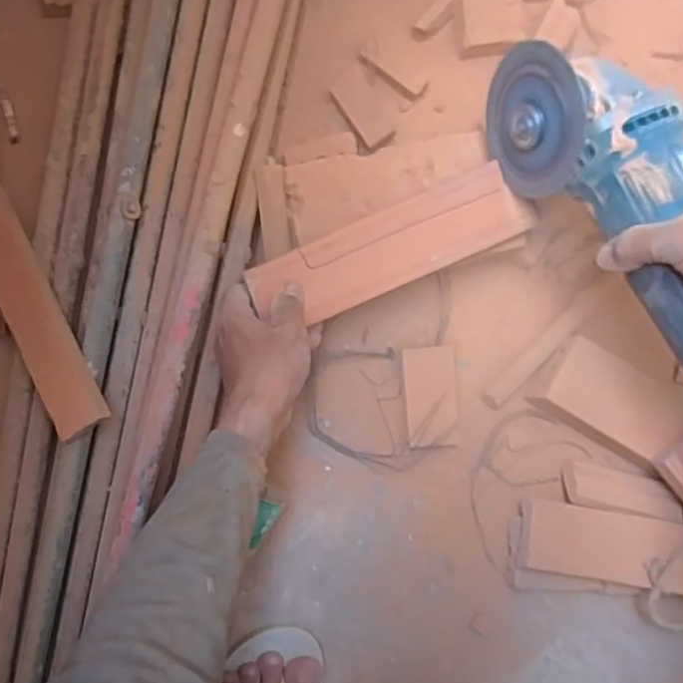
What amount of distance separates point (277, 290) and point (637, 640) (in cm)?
48.3

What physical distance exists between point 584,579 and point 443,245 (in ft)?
1.086

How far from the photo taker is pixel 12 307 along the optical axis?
45.1 cm

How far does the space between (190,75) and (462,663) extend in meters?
0.573

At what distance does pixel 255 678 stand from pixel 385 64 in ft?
1.808

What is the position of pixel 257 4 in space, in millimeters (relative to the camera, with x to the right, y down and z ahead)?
(-75, -257, 522)

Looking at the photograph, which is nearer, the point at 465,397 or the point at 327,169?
the point at 327,169

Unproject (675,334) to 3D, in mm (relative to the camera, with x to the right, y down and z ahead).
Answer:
(208, 4, 460)

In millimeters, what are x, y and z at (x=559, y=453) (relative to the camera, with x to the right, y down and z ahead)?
(197, 114, 621)

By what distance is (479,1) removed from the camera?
0.619 m

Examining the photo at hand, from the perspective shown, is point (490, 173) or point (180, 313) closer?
point (180, 313)

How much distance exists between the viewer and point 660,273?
18.03 inches

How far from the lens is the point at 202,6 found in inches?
21.18

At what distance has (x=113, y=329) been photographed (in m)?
0.478

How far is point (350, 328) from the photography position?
57.6 centimetres

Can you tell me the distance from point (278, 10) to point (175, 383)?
0.984 feet

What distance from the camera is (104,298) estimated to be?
0.465 meters

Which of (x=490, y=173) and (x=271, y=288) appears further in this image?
(x=490, y=173)

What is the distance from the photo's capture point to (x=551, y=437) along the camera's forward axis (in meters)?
0.618

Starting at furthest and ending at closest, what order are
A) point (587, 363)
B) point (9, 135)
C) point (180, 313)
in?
point (587, 363)
point (9, 135)
point (180, 313)

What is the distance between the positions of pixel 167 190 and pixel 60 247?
0.101 metres

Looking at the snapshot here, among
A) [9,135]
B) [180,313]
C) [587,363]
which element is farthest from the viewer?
[587,363]

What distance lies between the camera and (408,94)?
0.606 metres
